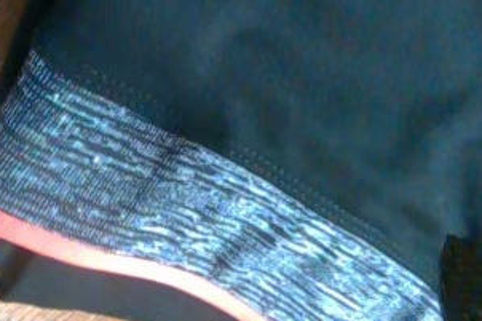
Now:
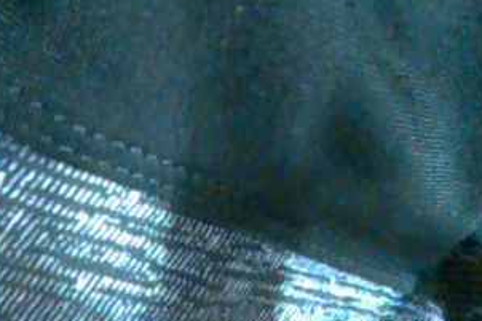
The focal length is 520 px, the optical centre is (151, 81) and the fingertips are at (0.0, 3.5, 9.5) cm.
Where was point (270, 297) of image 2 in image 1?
[207, 183]
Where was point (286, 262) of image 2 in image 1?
[216, 161]
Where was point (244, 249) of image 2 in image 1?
[187, 148]
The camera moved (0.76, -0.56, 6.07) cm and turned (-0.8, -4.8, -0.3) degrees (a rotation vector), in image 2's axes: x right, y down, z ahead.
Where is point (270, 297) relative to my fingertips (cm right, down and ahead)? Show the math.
Same point in image 1: (207, 183)
Lens distortion: small
Corrected for the turn = (207, 183) rotated by (0.8, 4.8, 0.3) degrees = (251, 177)
Shift in y = 177 - 297 = -120 px
Pixels from centre = 177 - 81 = 96 px
Depth = (focal length × move down - pixels from centre × move ahead) / shift = (520 × (-0.56) - 96 × 6.07) / (-120) = (-291.2 - 582.72) / (-120) = -873.92 / (-120) = 7.3 cm
Right of the camera = (x - centre x) × depth / focal length = (270 - 151) × 7.3 / 520 = 1.7 cm
Down from the camera = (y - centre y) × depth / focal length = (297 - 81) × 7.3 / 520 = 3.0 cm
Offset = (right, down, depth) - fingertips = (1.7, 3.0, 7.3) - (0.0, 3.5, 9.5) = (1.7, -0.5, -2.2) cm
Would closing now pinch that exact spot? maybe
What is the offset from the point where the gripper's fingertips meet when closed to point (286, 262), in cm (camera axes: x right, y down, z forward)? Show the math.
Same point in image 1: (216, 161)
Lens distortion: small
Corrected for the turn = (216, 161) rotated by (0.8, 4.8, 0.3) degrees = (260, 155)
Shift in y = 155 - 262 = -107 px
Pixels from centre = 155 - 81 = 74 px
Depth = (focal length × move down - pixels from centre × move ahead) / shift = (520 × (-0.56) - 74 × 6.07) / (-107) = (-291.2 - 449.18) / (-107) = -740.38 / (-107) = 6.9 cm
Right of the camera = (x - centre x) × depth / focal length = (286 - 151) × 6.9 / 520 = 1.8 cm
Down from the camera = (y - centre y) × depth / focal length = (262 - 81) × 6.9 / 520 = 2.4 cm
Offset = (right, down, depth) - fingertips = (1.8, 2.4, 6.9) - (0.0, 3.5, 9.5) = (1.8, -1.1, -2.6) cm
Would closing now pinch that exact spot? no
